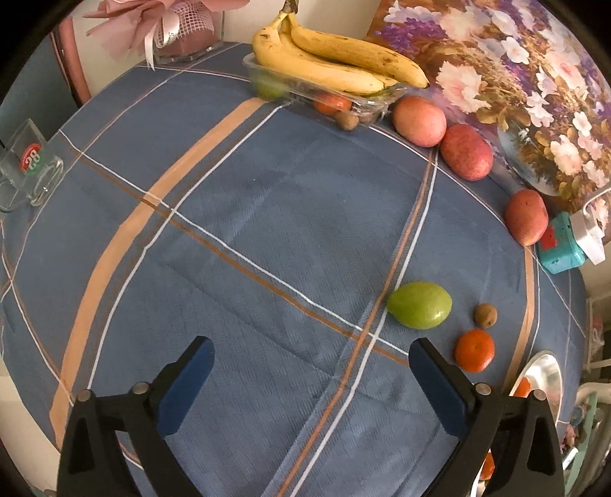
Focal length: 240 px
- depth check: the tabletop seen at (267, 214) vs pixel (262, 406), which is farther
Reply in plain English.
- The tabletop seen at (267, 214) is farther.
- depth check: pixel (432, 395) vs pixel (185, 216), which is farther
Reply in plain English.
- Pixel (185, 216) is farther.
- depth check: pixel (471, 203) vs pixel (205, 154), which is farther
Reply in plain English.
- Pixel (471, 203) is farther.
